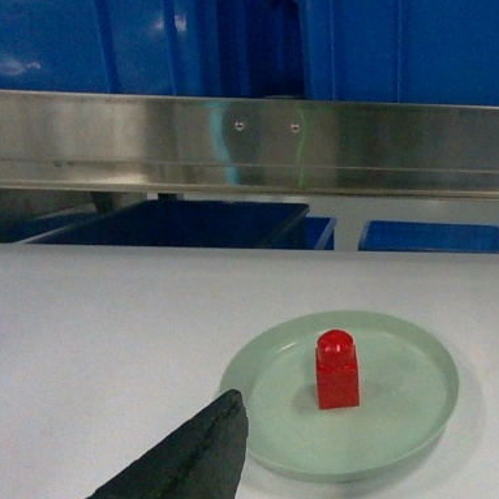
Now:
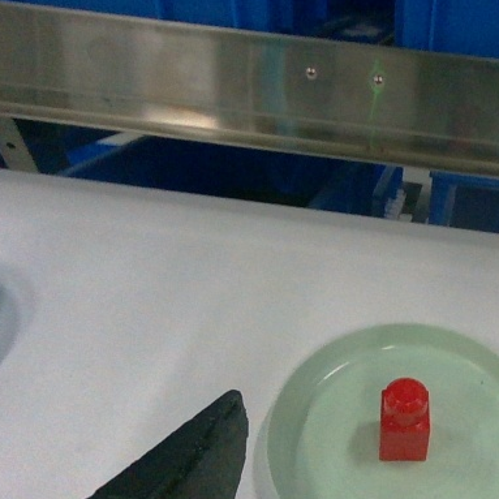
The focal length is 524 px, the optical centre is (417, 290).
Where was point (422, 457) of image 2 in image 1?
[356, 403]
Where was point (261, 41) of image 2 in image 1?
[196, 103]
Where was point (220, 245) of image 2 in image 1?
[167, 280]
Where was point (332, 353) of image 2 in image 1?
[273, 339]
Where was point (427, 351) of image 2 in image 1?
[356, 332]
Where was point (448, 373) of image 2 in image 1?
[375, 345]
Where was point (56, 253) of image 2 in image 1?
[12, 298]
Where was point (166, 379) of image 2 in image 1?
[124, 377]
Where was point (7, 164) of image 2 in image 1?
out of view
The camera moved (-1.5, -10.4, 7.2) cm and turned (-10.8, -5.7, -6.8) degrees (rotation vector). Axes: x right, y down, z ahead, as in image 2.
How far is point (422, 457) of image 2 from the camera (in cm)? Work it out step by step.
In image 1: (356, 403)
Lens distortion: small
Without the rotation = (356, 403) rotated by (10.8, 5.7, 6.8) degrees = (402, 298)
Disparity in y = 298 − 457 = -159 px
Pixels from centre = 298 − 290 = 8 px
Depth = (focal length × move down − pixels from centre × move ahead) / disparity = (524 × (-10.4) − 8 × 7.2) / (-159) = (-5449.6 − 57.6) / (-159) = -5507.2 / (-159) = 34.6 cm
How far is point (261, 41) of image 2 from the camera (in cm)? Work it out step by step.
In image 1: (196, 103)
Lens distortion: small
Without the rotation = (196, 103) rotated by (10.8, 5.7, 6.8) degrees = (268, -33)
Disparity in y = -33 − 41 = -74 px
Pixels from centre = -33 − 290 = -323 px
Depth = (focal length × move down − pixels from centre × move ahead) / disparity = (524 × (-10.4) − (-323) × 7.2) / (-74) = (-5449.6 − (-2325.6)) / (-74) = -3124 / (-74) = 42.2 cm
